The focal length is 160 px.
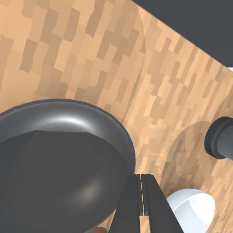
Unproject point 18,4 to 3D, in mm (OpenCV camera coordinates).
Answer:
(-98, -112, 168)

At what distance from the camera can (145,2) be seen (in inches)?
17.55

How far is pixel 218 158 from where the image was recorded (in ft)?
1.049

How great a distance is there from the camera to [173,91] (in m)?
0.260

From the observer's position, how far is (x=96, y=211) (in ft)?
0.733

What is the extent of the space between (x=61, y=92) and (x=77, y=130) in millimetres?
53

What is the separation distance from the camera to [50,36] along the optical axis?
0.604ft

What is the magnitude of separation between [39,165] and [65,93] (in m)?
0.098

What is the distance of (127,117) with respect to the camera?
244mm

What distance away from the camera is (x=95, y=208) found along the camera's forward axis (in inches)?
8.93

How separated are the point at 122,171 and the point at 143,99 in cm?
11.0

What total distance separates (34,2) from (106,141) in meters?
0.174

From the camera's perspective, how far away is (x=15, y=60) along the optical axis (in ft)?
0.590

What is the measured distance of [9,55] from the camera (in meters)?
0.177

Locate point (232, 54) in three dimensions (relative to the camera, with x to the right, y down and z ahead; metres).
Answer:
(0.400, -0.214, 0.531)

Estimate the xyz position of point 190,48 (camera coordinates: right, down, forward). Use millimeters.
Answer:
(119, -108, 250)

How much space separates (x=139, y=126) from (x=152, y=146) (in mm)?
49
